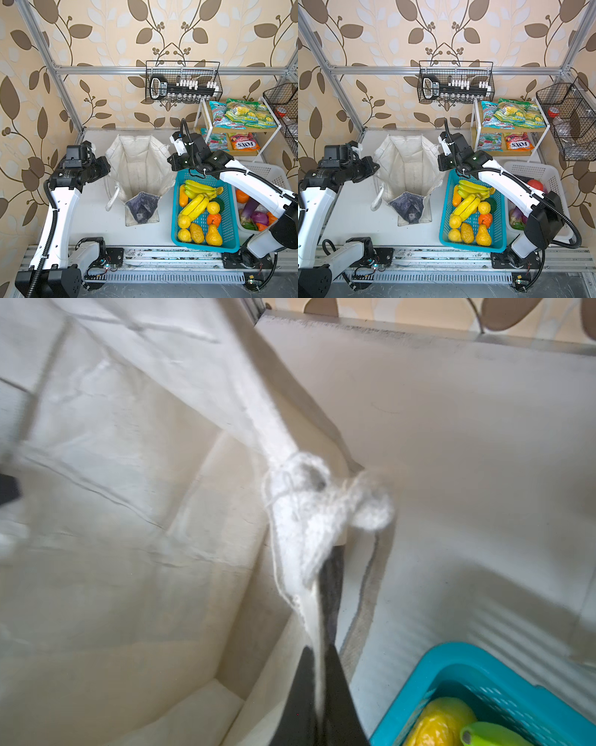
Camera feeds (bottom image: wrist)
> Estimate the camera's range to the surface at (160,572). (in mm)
About 276 mm from the camera.
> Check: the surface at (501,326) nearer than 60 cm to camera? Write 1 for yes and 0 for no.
1
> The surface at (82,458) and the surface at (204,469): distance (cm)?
Around 9.5 cm.
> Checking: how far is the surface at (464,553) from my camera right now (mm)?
280 mm from the camera.
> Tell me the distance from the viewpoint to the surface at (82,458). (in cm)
I'd say 20.2 cm.
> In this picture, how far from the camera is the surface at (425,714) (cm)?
Close to 22.2 cm.
